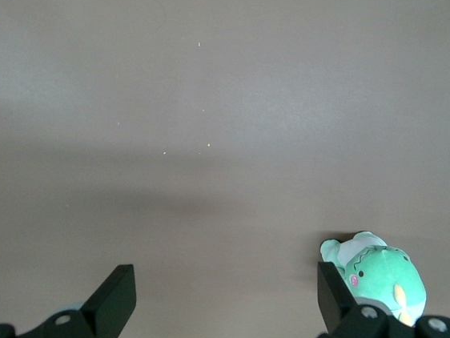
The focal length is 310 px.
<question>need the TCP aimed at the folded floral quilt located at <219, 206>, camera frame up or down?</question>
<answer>not in view</answer>
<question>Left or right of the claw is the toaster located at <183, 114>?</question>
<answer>not in this picture</answer>
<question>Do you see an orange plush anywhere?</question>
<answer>nope</answer>
